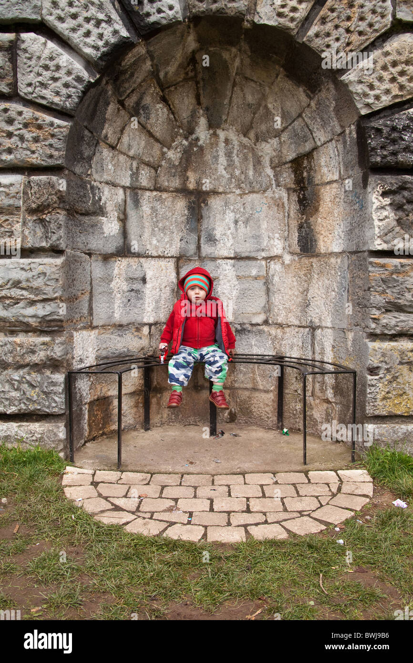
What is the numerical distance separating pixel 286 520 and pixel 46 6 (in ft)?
12.0

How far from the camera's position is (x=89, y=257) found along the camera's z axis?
3.84 m

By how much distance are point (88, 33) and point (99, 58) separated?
0.53 feet

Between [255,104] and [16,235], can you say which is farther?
[255,104]

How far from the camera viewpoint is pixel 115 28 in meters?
3.18

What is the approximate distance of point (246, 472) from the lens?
328cm

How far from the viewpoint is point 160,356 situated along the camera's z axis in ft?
13.2

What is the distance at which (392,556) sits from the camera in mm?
2320

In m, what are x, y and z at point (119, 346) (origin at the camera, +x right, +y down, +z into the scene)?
(-0.80, 0.14, 4.21)

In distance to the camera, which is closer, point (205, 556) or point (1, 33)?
point (205, 556)

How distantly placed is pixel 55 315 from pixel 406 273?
255cm

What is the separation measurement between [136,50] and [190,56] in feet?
1.99

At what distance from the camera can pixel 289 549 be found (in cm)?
236

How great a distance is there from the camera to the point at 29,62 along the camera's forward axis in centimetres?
314

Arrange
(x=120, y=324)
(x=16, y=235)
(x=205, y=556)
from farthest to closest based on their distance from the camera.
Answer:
1. (x=120, y=324)
2. (x=16, y=235)
3. (x=205, y=556)

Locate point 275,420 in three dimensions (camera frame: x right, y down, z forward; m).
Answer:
(0.67, 0.86, 4.45)

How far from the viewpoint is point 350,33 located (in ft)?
10.5

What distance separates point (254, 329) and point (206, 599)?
2.84 meters

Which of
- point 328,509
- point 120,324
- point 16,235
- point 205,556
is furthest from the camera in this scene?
point 120,324

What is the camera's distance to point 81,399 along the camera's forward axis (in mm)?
3723

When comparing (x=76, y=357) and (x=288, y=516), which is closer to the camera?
(x=288, y=516)

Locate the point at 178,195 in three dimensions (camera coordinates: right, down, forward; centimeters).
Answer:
(-28, -133, 448)

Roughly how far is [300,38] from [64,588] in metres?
3.74
